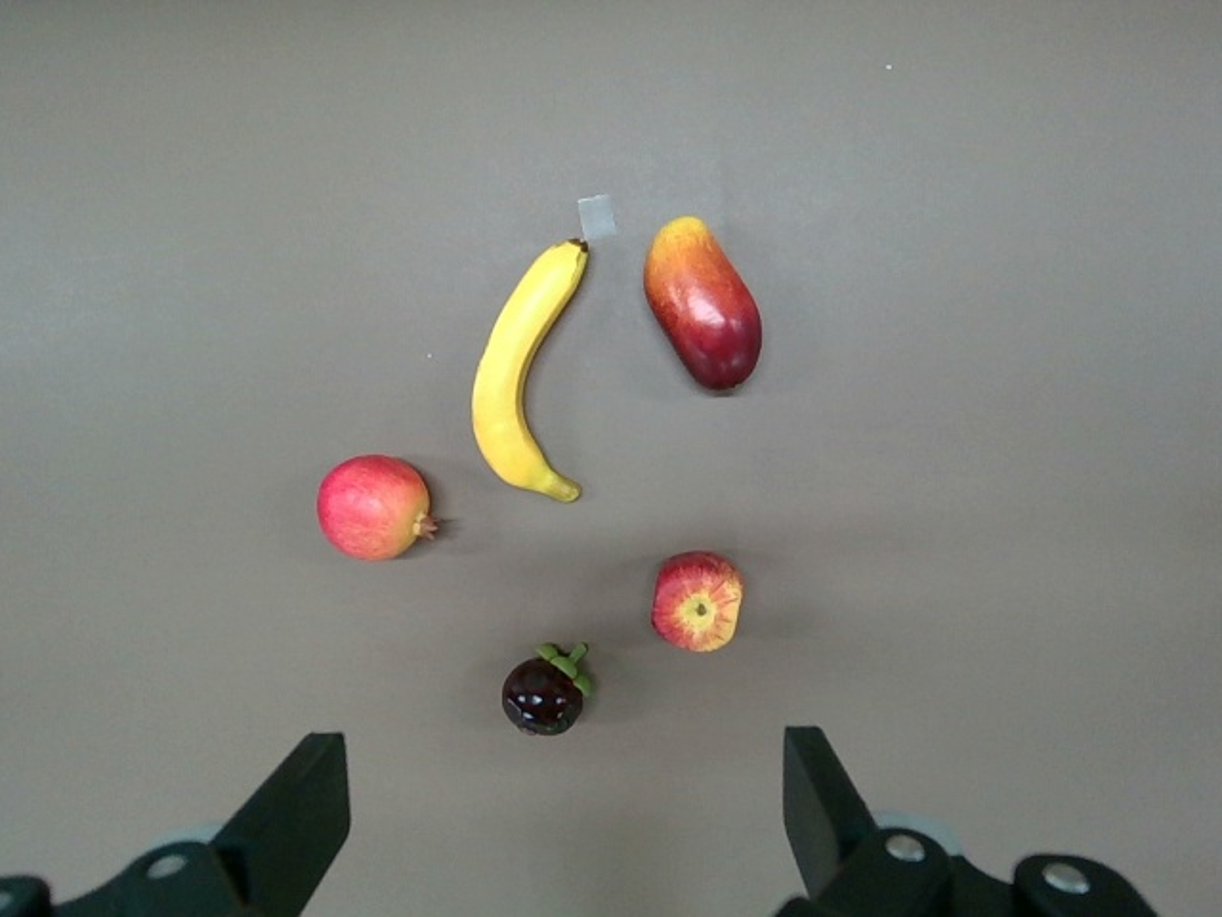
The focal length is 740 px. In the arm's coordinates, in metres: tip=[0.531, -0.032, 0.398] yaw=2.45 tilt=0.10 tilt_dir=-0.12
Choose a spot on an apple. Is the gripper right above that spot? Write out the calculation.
Apple: at (697, 593)
Where the gripper would land: (647, 473)
Gap right in the picture ≈ 0.036 m
Gap up in the picture ≈ -0.075 m
Picture right, in the arm's axes = (cos(yaw), sin(yaw)) = (cos(2.45), sin(2.45)) = (-0.770, 0.638)
Picture up, in the arm's axes = (-sin(yaw), cos(yaw)) = (-0.638, -0.770)
Move = gap right · picture right + gap up · picture up = 0.036 · (-0.770, 0.638) + (-0.075) · (-0.638, -0.770) = (0.020, 0.081) m
New position = tip + move = (0.531, -0.032) + (0.020, 0.081) = (0.551, 0.049) m
Length of the move = √(0.020² + 0.081²) = 0.083 m
Lined up (within 0.02 m)? 0.083 ≥ 0.02, so no
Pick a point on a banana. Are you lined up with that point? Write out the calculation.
Banana: at (510, 449)
Where the gripper would land: (647, 473)
Gap right in the picture ≈ -0.097 m
Gap up in the picture ≈ 0.023 m
Picture right, in the arm's axes = (cos(yaw), sin(yaw)) = (cos(2.45), sin(2.45)) = (-0.770, 0.638)
Picture up, in the arm's axes = (-sin(yaw), cos(yaw)) = (-0.638, -0.770)
Move = gap right · picture right + gap up · picture up = -0.097 · (-0.770, 0.638) + 0.023 · (-0.638, -0.770) = (0.060, -0.080) m
New position = tip + move = (0.531, -0.032) + (0.060, -0.080) = (0.591, -0.112) m
Length of the move = √(0.060² + (-0.080)²) = 0.100 m
Lined up (within 0.02 m)? 0.100 ≥ 0.02, so no
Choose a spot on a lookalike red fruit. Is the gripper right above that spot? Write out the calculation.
Lookalike red fruit: at (701, 304)
Where the gripper would land: (647, 473)
Gap right in the picture ≈ 0.040 m
Gap up in the picture ≈ 0.120 m
Picture right, in the arm's axes = (cos(yaw), sin(yaw)) = (cos(2.45), sin(2.45)) = (-0.770, 0.638)
Picture up, in the arm's axes = (-sin(yaw), cos(yaw)) = (-0.638, -0.770)
Move = gap right · picture right + gap up · picture up = 0.040 · (-0.770, 0.638) + 0.120 · (-0.638, -0.770) = (-0.107, -0.067) m
New position = tip + move = (0.531, -0.032) + (-0.107, -0.067) = (0.424, -0.099) m
Length of the move = √((-0.107)² + (-0.067)²) = 0.126 m
Lined up (within 0.02 m)? 0.126 ≥ 0.02, so no
